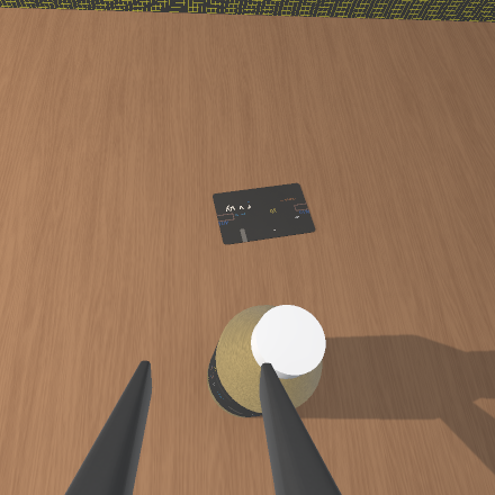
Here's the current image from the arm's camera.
offset fingertips→the bottle, gripper frame, all three axes
A) 28 mm left, 1 mm up and 19 mm forward B) 28 mm right, 1 mm up and 19 mm forward
B)

To get the tool pointing straight at the spot at pixel (487, 485), which way do I go and by how much?
A) 197 mm right and 155 mm down B) 197 mm left and 155 mm up C) 197 mm right and 155 mm up D) 197 mm left and 155 mm down
A)

If I want the jaws centered on the spot at pixel (468, 487) vertically in the wrist view, how far up or down do I go?
A) 155 mm up B) 155 mm down
B)

Do we move right or left to line up with the spot at pixel (468, 487)?
A) left B) right
B)

From the jaws, how far left or right is the card?
A) 51 mm right B) 51 mm left
A)

